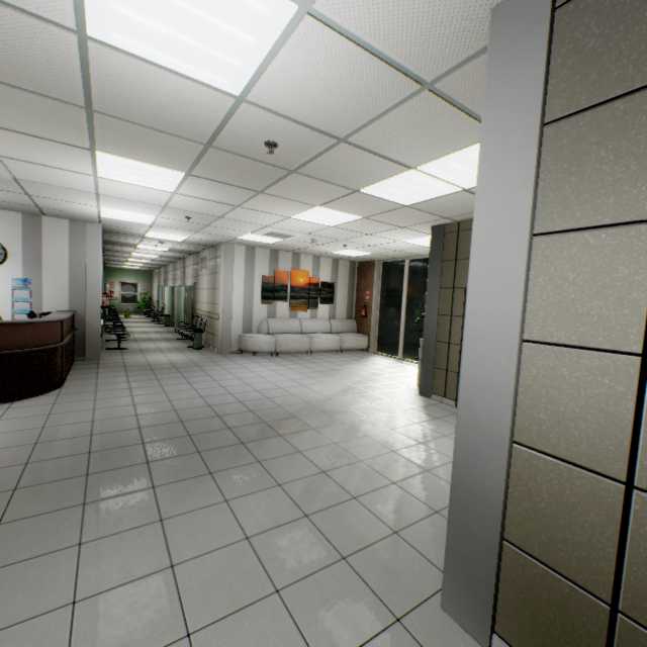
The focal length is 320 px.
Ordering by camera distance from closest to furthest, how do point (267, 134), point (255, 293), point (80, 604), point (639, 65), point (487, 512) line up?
point (639, 65) → point (487, 512) → point (80, 604) → point (267, 134) → point (255, 293)

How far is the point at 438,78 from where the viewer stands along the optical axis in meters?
2.21

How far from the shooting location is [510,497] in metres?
1.60

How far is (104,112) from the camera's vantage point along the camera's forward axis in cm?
284

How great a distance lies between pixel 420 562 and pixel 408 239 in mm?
6534

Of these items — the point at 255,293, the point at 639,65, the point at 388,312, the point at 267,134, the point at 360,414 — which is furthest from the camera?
the point at 388,312

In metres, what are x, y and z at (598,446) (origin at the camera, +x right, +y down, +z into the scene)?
(1.12, 0.50, 1.31)

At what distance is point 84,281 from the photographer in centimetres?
771

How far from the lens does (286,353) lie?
34.3 feet

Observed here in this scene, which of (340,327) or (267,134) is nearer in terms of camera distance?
(267,134)

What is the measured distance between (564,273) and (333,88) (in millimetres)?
2016

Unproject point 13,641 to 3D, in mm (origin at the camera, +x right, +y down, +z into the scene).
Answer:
(-1520, 1560, 1587)

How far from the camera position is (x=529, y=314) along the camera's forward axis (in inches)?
60.4

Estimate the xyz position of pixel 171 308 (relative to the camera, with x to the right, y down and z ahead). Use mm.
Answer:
(-7790, -750, 16562)

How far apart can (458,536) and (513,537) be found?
308 mm

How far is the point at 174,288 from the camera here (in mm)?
16469

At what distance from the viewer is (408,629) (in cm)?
175

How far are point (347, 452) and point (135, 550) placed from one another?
2.22m

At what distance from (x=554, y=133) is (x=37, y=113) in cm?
404

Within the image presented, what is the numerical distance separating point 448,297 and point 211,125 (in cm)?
461

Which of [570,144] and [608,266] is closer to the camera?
[608,266]

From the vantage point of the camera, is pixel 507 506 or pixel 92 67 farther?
pixel 92 67

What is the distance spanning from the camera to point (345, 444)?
3998 millimetres
